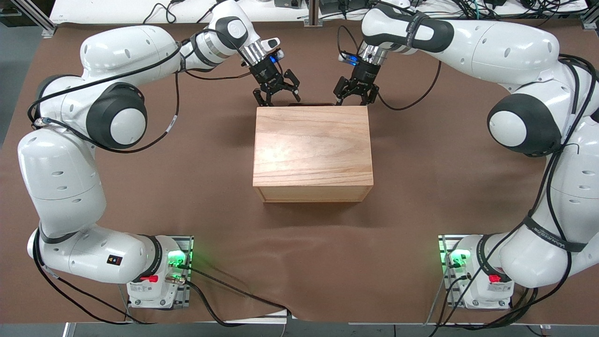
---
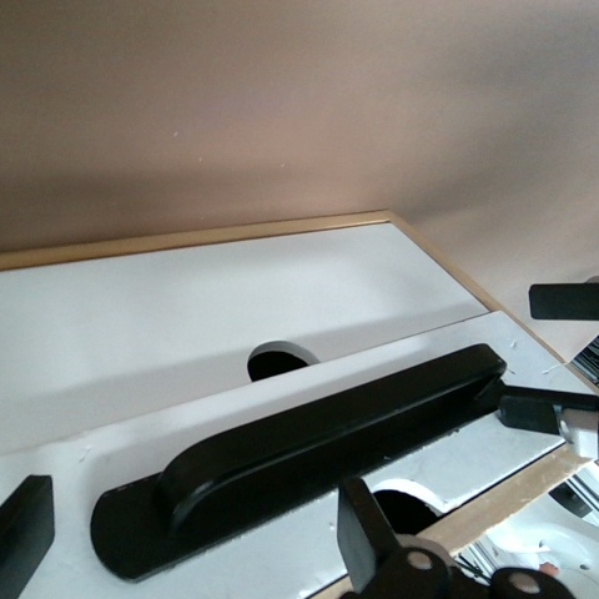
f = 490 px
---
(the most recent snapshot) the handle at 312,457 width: 0.036 meters
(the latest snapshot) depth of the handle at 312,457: 0.180 meters
